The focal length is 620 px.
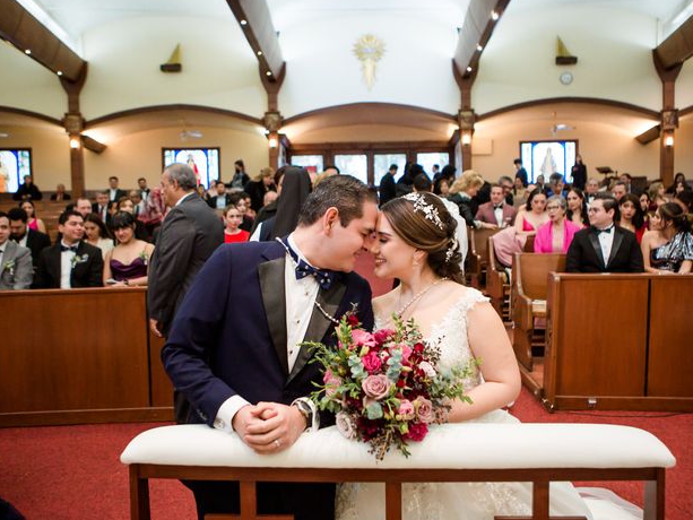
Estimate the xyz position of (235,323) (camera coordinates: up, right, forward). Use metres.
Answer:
(-0.17, -0.30, 1.67)

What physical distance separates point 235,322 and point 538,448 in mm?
820

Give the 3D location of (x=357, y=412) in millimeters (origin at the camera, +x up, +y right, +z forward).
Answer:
(-340, 25, 1387)

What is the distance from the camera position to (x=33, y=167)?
17.6 meters

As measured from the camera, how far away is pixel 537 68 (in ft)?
51.4

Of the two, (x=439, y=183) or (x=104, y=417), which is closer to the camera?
(x=104, y=417)

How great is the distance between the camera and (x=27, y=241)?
21.0ft

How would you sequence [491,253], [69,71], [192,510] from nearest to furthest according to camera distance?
1. [192,510]
2. [491,253]
3. [69,71]

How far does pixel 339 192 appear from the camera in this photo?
171 cm

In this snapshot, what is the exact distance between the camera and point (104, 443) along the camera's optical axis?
3.93 metres

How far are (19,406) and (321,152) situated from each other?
47.9 feet

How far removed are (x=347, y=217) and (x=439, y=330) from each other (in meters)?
0.61

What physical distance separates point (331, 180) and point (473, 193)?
5.19m

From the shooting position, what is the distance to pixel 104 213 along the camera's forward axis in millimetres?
12454

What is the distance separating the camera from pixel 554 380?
4391 millimetres

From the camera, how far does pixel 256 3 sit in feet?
40.0

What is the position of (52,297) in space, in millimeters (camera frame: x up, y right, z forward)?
(-265, -2056, 4305)

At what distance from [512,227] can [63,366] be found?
5.08 metres

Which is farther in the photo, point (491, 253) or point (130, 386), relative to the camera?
point (491, 253)

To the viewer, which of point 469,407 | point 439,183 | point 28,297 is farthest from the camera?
point 439,183

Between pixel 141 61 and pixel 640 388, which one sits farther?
pixel 141 61

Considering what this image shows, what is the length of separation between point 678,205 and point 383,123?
1320 centimetres

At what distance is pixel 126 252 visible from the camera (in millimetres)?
5356
